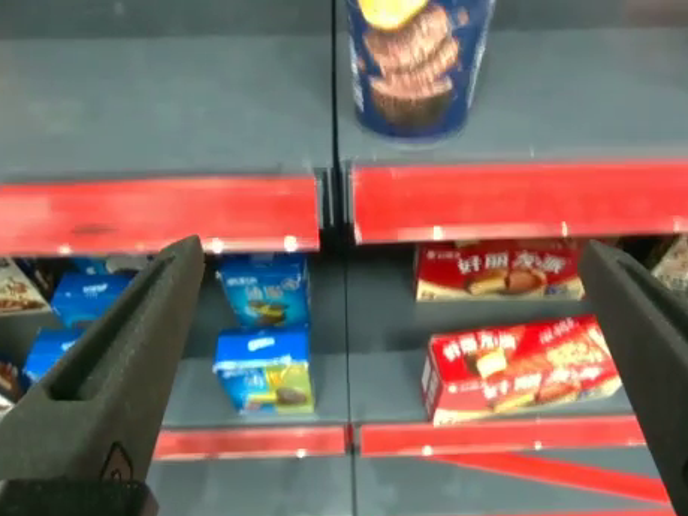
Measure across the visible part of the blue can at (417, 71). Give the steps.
True size ≈ 6.2 cm
Endpoints: (353, 71), (477, 71)
Size in pixels = 477 - 353 = 124 px
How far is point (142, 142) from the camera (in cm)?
27.9
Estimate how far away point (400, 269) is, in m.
0.714
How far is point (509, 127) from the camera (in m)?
0.276
